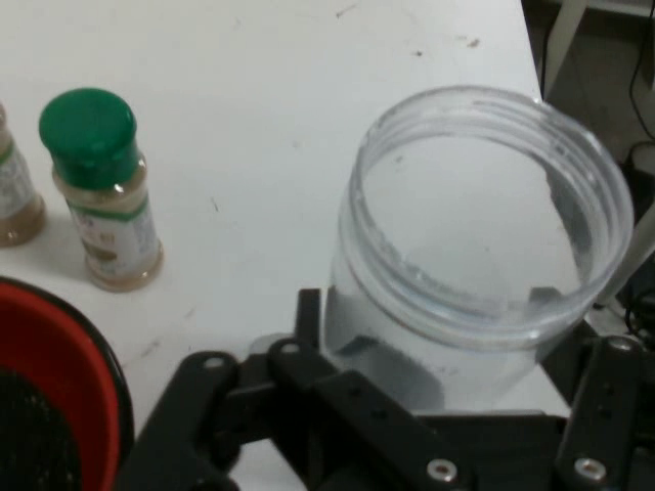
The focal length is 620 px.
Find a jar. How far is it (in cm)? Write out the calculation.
Position in the image: (87, 125)
Opposite edges: (66, 200), (145, 176)
Span in the image = √((145 − 66)² + (200 − 176)²) = 83 px
True span ≈ 3.4 cm
Depth = focal length × true span ÷ span in the image = 620 × 3.4 ÷ 83 = 25.4 cm
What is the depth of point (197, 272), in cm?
32.8
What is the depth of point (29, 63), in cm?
40.9
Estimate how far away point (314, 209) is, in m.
0.36
